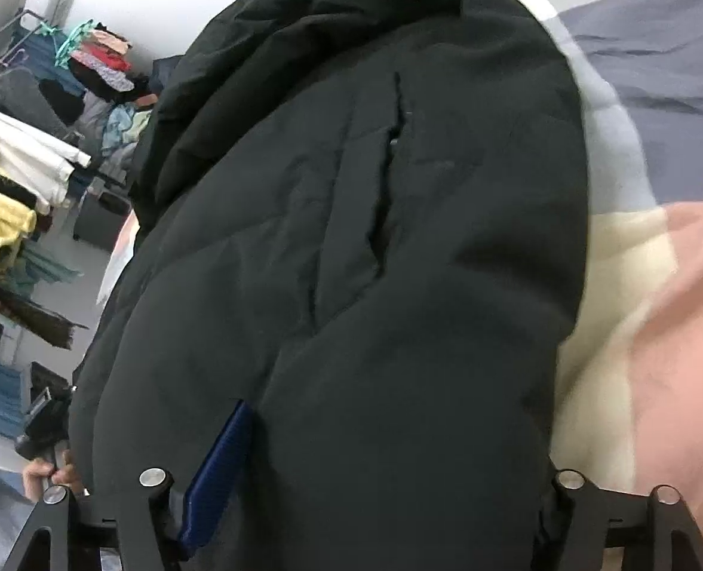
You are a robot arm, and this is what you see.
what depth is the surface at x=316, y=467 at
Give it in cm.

~8.6 cm

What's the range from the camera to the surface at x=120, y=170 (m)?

~1.766 m

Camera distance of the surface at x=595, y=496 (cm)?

~5.6 cm

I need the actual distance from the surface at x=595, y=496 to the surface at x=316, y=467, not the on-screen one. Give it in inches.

~2.7 in

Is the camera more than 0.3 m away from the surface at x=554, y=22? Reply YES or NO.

NO

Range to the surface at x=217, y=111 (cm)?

~31.7 cm

